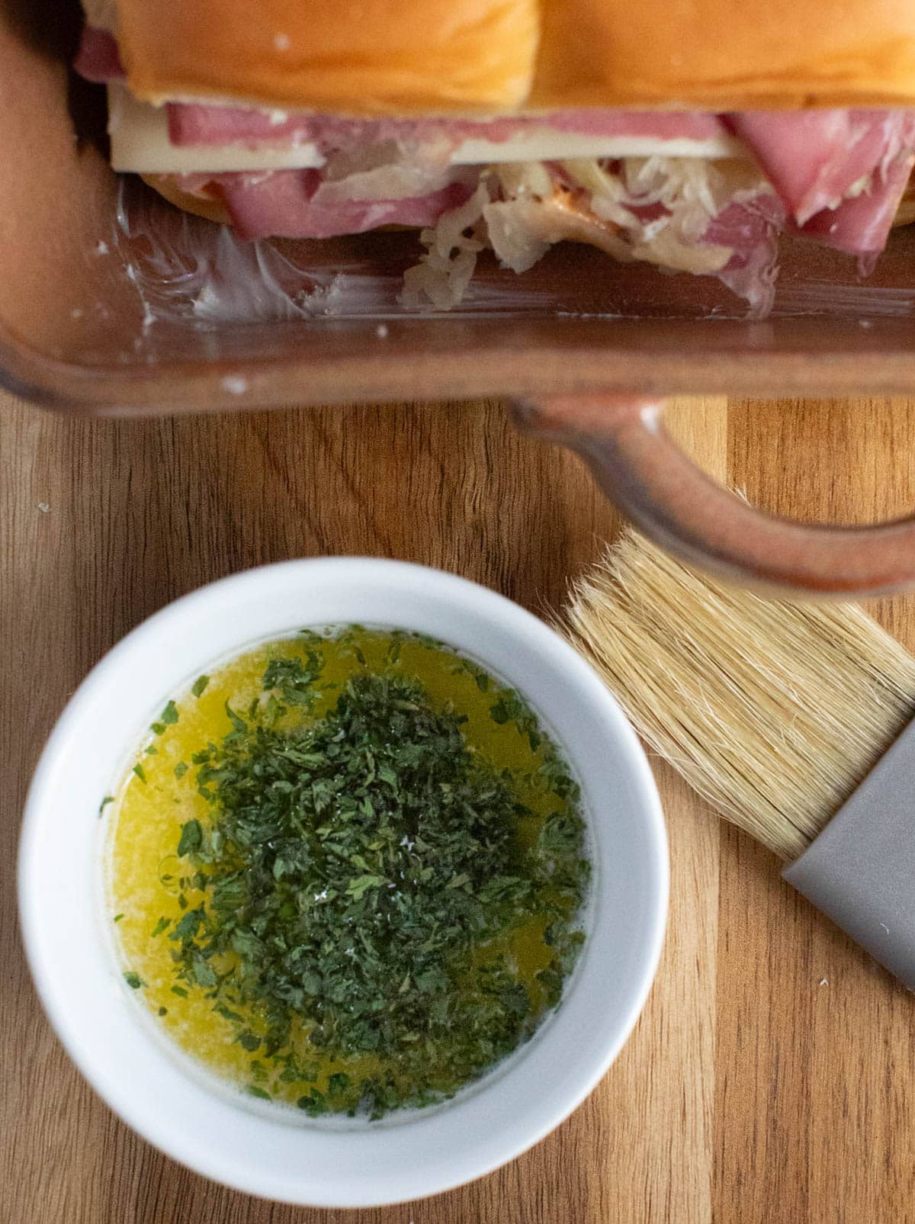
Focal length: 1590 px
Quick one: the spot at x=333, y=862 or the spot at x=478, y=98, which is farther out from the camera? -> the spot at x=333, y=862
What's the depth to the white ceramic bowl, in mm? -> about 224 mm
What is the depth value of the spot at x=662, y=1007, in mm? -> about 245 mm
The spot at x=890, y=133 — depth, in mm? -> about 213 mm
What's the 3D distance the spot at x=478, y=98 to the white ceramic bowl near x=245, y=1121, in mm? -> about 143 mm
